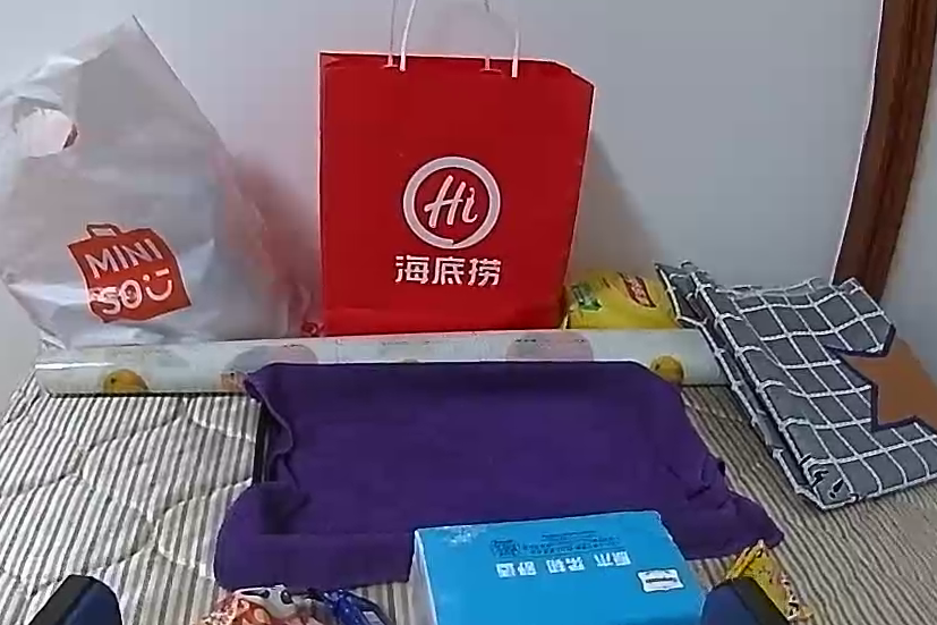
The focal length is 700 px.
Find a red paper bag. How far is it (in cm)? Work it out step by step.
Location: (454, 197)
Edge pixels: (321, 162), (584, 162)
Size in pixels = 584 - 321 = 263 px
Real size ≈ 22.4 cm
Depth = focal length * real size / size in pixels = 700 * 22.4 / 263 = 59.6 cm
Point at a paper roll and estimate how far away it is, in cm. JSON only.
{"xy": [381, 356], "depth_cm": 58.8}
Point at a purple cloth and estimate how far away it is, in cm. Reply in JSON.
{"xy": [483, 458], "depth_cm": 53.2}
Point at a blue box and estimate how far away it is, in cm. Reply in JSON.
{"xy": [556, 589], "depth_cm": 35.2}
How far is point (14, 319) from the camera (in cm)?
71.3
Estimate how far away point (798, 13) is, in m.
0.629
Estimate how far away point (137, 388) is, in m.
0.571
